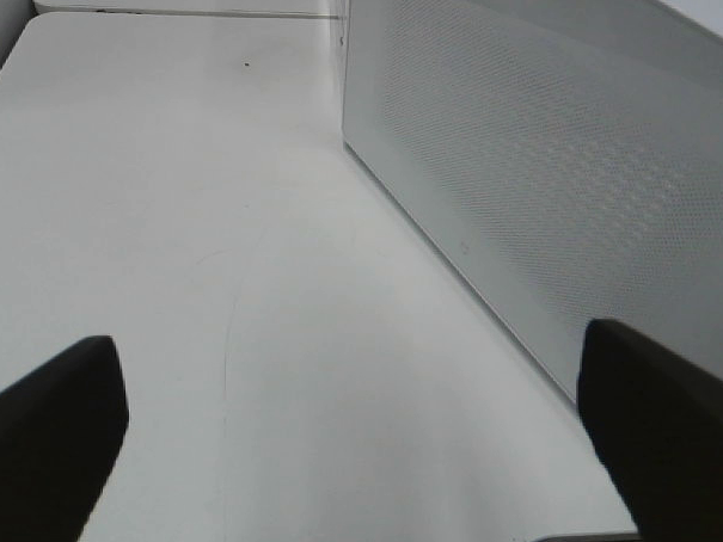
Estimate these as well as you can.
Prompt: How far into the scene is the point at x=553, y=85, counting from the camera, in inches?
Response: About 11.9 inches

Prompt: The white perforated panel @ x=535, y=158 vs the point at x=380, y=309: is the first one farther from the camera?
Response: No

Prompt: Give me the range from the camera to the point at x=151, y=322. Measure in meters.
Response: About 0.413 meters

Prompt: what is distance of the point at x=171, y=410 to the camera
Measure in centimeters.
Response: About 37.5 centimeters

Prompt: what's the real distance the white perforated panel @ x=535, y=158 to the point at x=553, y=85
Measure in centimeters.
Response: About 4.4 centimeters

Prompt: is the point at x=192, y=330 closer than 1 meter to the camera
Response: Yes

